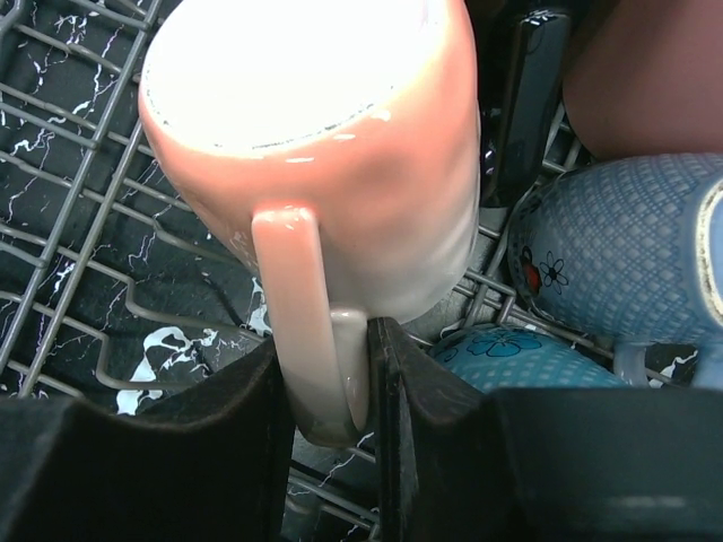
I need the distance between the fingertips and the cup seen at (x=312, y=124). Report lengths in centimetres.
8.0 cm

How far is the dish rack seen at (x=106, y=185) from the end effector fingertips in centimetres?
14.0 cm

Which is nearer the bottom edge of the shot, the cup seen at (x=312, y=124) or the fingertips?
the fingertips

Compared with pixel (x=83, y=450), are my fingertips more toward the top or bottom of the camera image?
top

